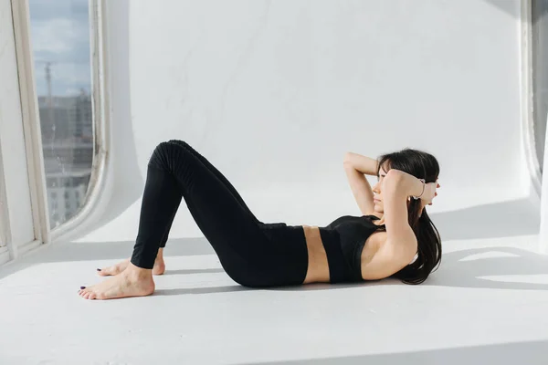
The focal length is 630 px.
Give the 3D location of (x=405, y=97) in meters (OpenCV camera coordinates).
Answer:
(0.84, -0.55, 4.02)

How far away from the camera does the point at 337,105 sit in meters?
4.02

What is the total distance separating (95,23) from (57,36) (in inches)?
21.9

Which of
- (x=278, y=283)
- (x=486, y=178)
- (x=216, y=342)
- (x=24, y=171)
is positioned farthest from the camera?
(x=486, y=178)

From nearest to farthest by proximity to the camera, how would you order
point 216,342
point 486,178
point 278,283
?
point 216,342
point 278,283
point 486,178

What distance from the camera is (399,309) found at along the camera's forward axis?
1766 millimetres

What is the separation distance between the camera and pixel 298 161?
4.00 m

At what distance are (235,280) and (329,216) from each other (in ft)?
4.54

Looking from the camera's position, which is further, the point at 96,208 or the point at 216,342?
the point at 96,208

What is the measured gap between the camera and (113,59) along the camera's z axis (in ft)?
13.4

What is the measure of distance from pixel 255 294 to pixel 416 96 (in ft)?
8.01

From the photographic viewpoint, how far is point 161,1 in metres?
4.09

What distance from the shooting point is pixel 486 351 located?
4.76 feet

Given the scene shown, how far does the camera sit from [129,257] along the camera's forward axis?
2.54 metres

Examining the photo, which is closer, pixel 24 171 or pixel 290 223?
pixel 24 171

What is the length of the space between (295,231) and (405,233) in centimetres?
34

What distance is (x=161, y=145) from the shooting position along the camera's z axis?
1957mm

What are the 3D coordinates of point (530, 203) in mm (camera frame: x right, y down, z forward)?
(1452, 116, 3551)

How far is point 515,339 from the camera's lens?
1.51 m

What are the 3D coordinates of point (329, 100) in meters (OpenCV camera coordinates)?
(0.36, -0.53, 4.03)

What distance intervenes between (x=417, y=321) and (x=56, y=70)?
263 centimetres

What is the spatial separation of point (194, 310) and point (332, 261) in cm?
46
